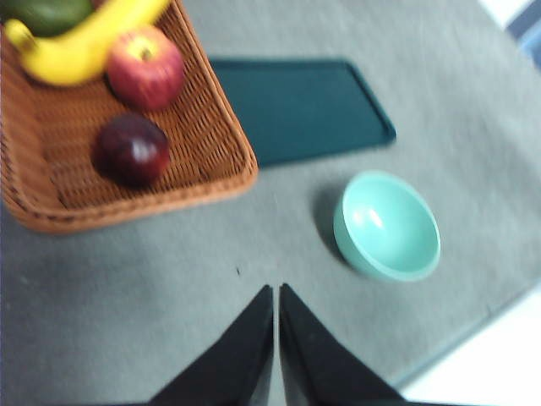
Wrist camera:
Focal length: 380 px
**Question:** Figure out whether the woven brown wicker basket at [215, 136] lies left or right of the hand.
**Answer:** left

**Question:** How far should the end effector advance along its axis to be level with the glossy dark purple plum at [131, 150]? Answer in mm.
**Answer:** 199 mm

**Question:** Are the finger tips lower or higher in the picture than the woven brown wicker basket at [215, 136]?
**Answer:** lower

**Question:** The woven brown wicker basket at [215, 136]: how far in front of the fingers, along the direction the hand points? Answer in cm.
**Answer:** 27.2 cm

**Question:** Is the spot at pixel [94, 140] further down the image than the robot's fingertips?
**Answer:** no

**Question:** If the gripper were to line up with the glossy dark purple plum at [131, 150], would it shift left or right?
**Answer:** left

